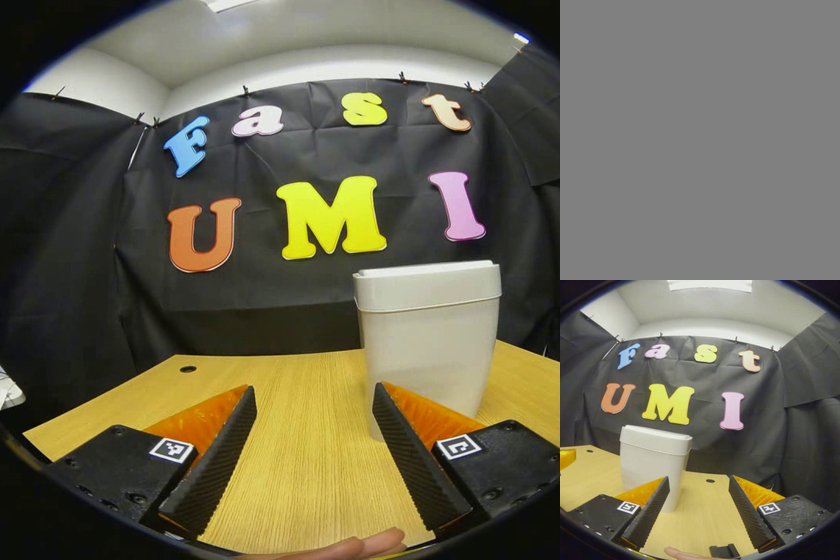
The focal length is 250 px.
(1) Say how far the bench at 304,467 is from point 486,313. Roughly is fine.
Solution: Straight-line distance, the bench at 304,467 to point 486,313: 13 inches.
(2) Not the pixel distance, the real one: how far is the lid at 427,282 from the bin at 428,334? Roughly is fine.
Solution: The 3D distance between the lid at 427,282 and the bin at 428,334 comes to 3 inches.
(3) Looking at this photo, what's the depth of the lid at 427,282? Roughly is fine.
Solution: The lid at 427,282 appears at a camera distance of 9 inches.
